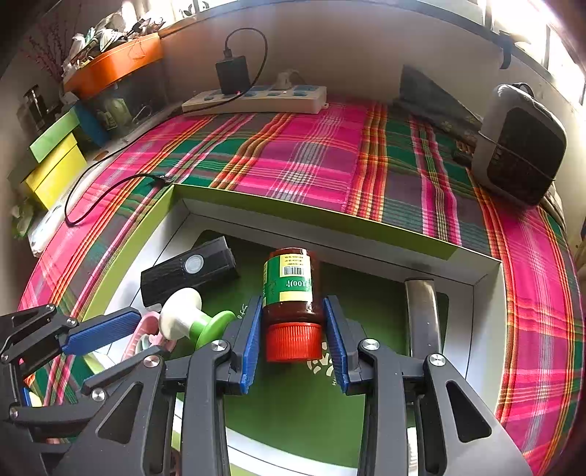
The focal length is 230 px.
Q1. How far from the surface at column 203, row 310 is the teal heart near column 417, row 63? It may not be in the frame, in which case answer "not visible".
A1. not visible

Q2. Depth comparison between the surface at column 390, row 277 and the white power strip: which is farther? It may not be in the frame, in which case answer "not visible".
A2. The white power strip.

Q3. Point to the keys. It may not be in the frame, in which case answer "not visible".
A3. not visible

Q4. Estimate the distance between the camera and the surface at column 390, row 368.
A4. 6.3 cm.

Q5. Give a pixel on the red-capped bottle, and its distance along the optical axis in cm. It may not be in the frame, in which case answer "not visible".
A5. column 291, row 300, 10.1 cm

